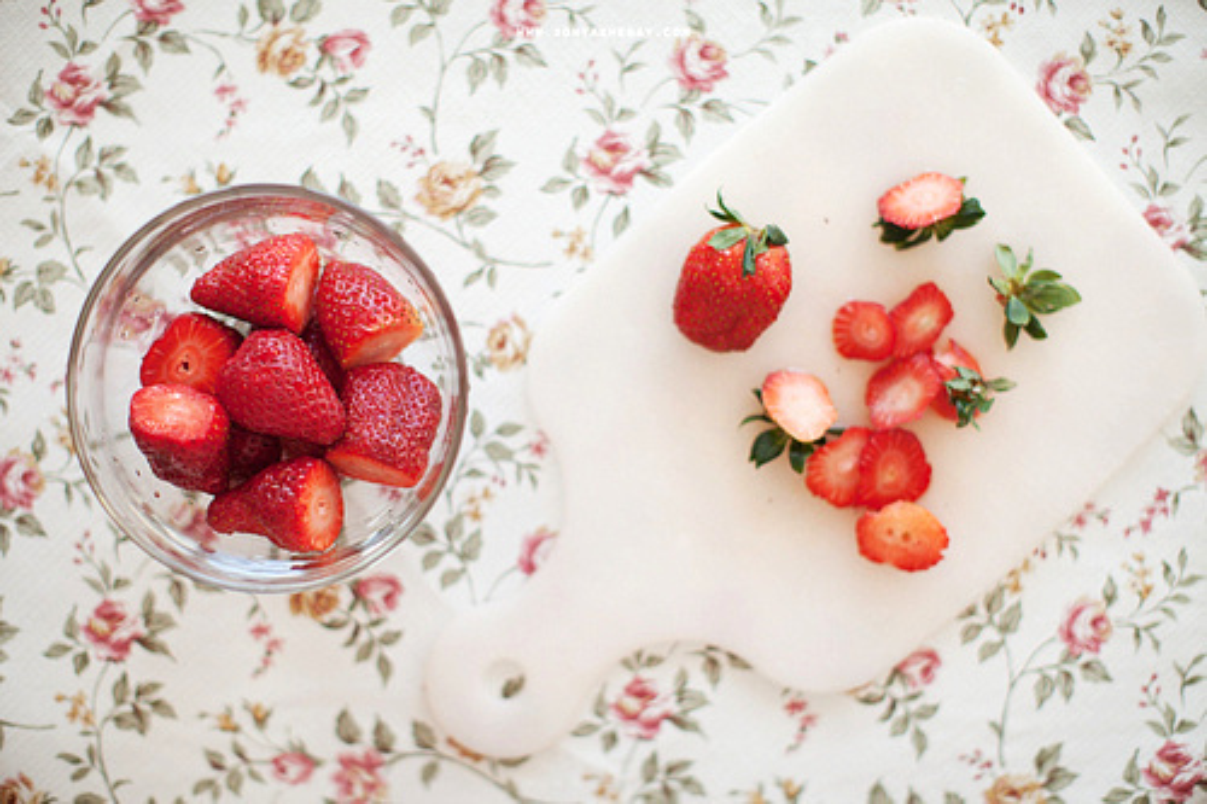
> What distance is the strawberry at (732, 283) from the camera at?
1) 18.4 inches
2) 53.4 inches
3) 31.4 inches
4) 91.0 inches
1
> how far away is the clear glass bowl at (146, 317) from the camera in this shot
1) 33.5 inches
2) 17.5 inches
2
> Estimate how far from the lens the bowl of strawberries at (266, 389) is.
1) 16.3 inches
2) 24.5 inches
1
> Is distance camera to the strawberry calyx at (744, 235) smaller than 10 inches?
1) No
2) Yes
1
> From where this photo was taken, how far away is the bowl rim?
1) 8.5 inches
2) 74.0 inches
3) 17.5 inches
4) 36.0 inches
3
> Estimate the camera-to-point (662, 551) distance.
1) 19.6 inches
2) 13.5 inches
1
